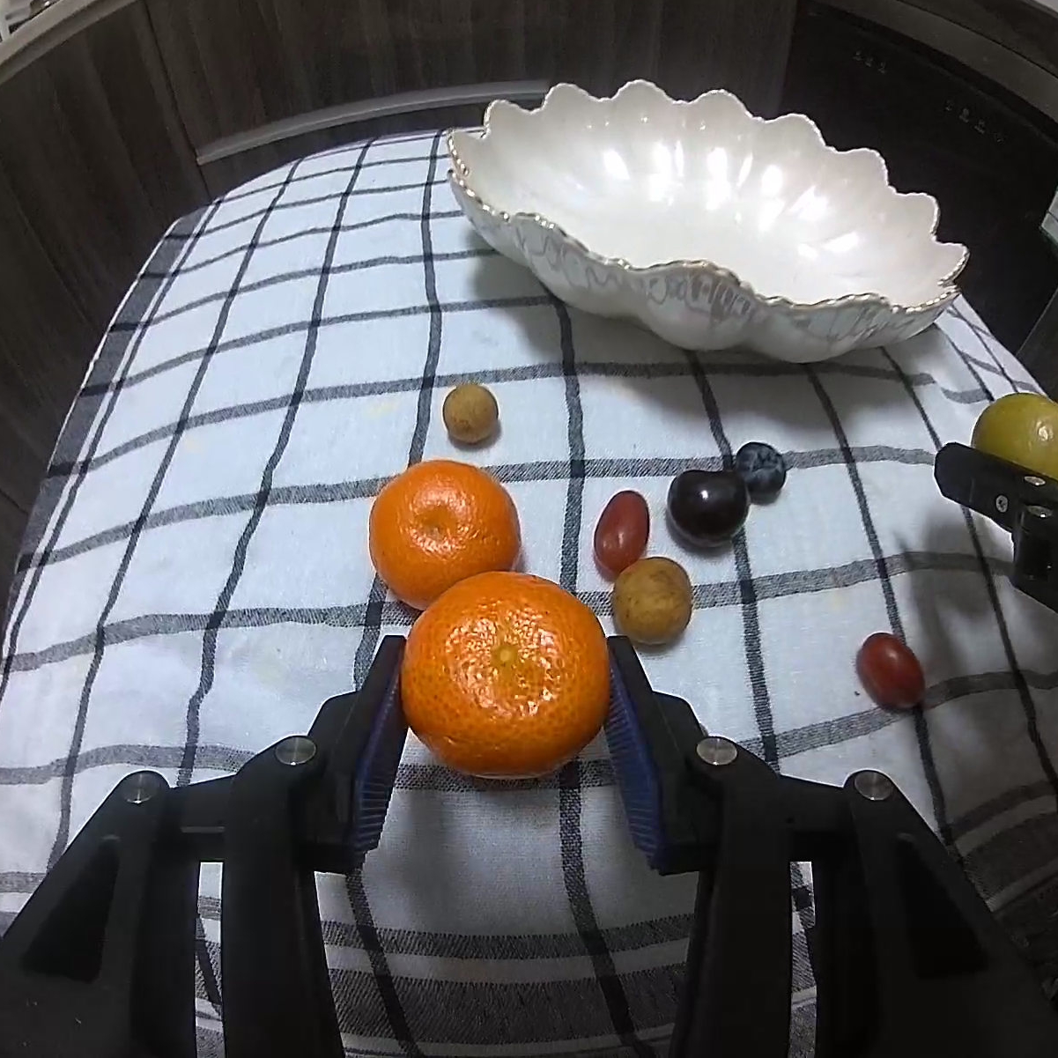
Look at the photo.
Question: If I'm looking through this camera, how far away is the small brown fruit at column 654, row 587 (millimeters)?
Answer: The camera is 152 mm from the small brown fruit at column 654, row 587.

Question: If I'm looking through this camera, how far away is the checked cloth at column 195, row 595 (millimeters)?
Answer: The camera is 179 mm from the checked cloth at column 195, row 595.

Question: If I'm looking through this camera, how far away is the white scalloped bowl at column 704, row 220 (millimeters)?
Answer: The camera is 289 mm from the white scalloped bowl at column 704, row 220.

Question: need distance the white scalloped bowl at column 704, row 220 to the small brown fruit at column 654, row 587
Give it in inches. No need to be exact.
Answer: Around 10 in, point to point.

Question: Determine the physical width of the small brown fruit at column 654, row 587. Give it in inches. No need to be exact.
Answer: Somewhere near 1 in.

